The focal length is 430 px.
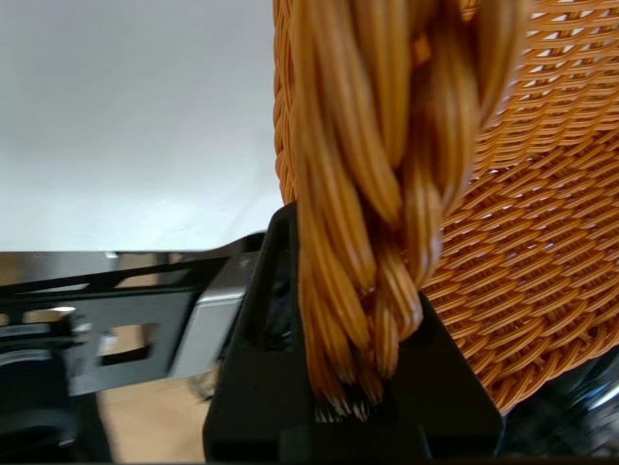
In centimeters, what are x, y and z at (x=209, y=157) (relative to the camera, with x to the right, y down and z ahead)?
(-7.6, -5.7, 32.4)

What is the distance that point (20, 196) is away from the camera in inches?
10.61

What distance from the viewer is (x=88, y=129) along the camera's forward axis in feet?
0.872

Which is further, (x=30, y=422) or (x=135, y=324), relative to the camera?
(x=135, y=324)

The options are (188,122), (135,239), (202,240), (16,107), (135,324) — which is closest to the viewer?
(16,107)

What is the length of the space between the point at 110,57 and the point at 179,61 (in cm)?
4.1

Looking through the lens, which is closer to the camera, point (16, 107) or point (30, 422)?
point (16, 107)

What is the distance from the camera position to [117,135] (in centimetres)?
27.7

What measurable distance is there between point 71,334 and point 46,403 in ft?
0.217

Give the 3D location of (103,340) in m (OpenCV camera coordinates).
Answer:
(-0.200, 0.104, 0.404)

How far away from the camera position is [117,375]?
1.460 feet

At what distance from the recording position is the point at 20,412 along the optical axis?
0.307 meters

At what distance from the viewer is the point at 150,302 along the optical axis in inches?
16.01

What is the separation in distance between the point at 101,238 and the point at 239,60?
16.6cm

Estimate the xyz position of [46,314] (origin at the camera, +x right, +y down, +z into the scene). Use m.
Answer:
(-0.223, 0.070, 0.353)

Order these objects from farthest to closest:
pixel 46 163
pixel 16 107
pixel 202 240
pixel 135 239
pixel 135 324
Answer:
pixel 135 324 → pixel 202 240 → pixel 135 239 → pixel 46 163 → pixel 16 107

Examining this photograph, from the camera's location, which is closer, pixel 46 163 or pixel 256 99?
pixel 46 163

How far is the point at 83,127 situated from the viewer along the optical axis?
26.4cm

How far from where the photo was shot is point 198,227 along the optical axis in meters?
0.360

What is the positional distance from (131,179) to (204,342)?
238mm

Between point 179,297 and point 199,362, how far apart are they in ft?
0.378

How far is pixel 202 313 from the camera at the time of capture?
443 millimetres

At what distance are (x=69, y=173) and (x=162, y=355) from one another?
0.257 metres
